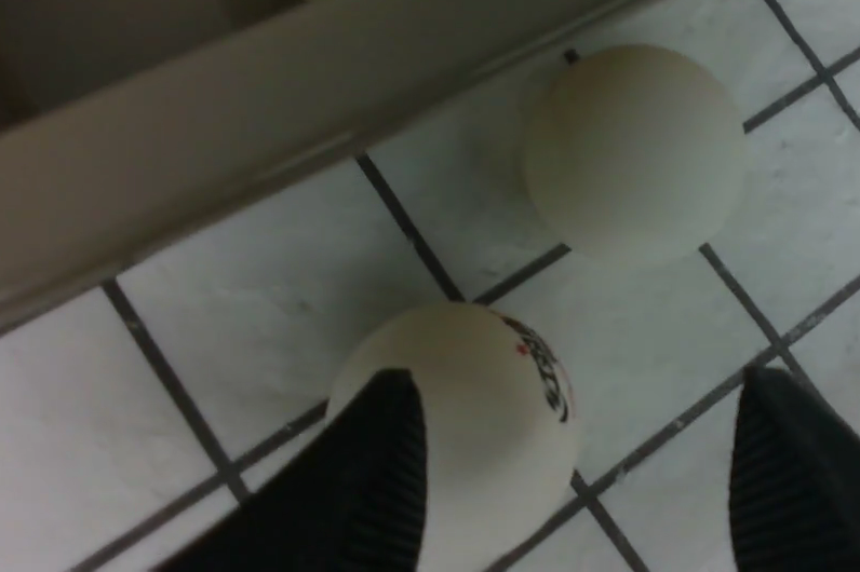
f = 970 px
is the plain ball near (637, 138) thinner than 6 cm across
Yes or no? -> Yes.
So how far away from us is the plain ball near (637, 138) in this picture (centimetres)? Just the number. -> 16.5
